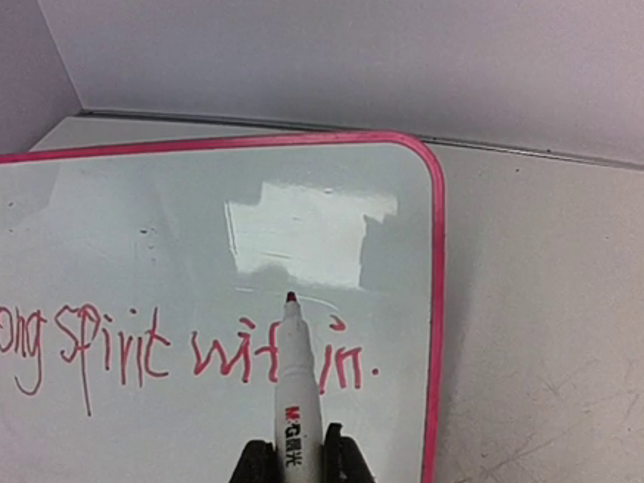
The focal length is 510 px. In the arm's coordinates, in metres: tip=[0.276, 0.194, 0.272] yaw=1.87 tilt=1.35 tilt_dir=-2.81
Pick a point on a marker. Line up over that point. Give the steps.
Marker: pixel (299, 432)
Where the gripper would land: below the picture
Error right in the picture ~ -0.001 m
Error up in the picture ~ 0.003 m
Picture right, in the arm's axes = (cos(yaw), sin(yaw)) = (cos(1.87), sin(1.87)) = (-0.295, 0.956)
Picture up, in the arm's axes = (-sin(yaw), cos(yaw)) = (-0.956, -0.295)
Move = error right * picture right + error up * picture up = -0.001 * (-0.295, 0.956) + 0.003 * (-0.956, -0.295) = (-0.003, -0.002) m
Goal = tip + move = (0.276, 0.194) + (-0.003, -0.002) = (0.273, 0.192) m
Distance to move = sqrt((-0.003)**2 + (-0.002)**2) = 0.004 m
Already lined up (within 0.02 m)? 0.004 < 0.02, so yes
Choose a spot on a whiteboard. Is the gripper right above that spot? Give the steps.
Whiteboard: pixel (112, 281)
Where the gripper would land: below the picture
Error right in the picture ~ -0.128 m
Error up in the picture ~ 0.148 m
Picture right, in the arm's axes = (cos(yaw), sin(yaw)) = (cos(1.87), sin(1.87)) = (-0.295, 0.956)
Picture up, in the arm's axes = (-sin(yaw), cos(yaw)) = (-0.956, -0.295)
Move = error right * picture right + error up * picture up = -0.128 * (-0.295, 0.956) + 0.148 * (-0.956, -0.295) = (-0.104, -0.166) m
Goal = tip + move = (0.276, 0.194) + (-0.104, -0.166) = (0.172, 0.028) m
Distance to move = sqrt((-0.104)**2 + (-0.166)**2) = 0.196 m
Lined up (within 0.02 m)? 0.196 >= 0.02, so no
